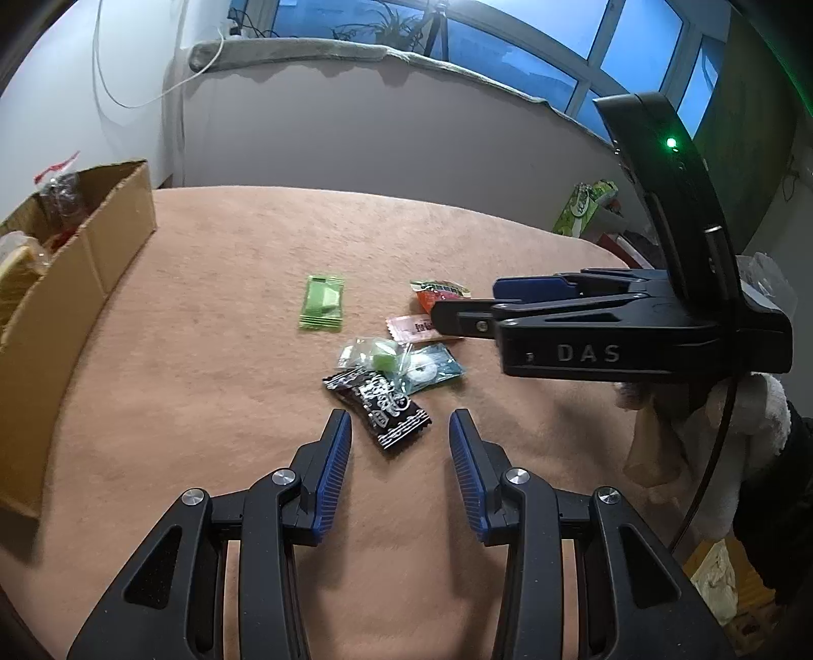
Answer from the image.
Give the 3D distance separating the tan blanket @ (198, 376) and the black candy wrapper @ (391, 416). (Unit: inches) Around 3.9 inches.
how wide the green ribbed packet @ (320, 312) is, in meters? I'd say 0.023 meters.
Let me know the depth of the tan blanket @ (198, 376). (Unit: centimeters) 13.4 centimeters or so.
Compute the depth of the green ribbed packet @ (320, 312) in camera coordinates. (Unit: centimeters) Around 17.9 centimeters.
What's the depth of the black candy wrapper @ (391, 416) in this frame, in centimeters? Approximately 14.0 centimeters.
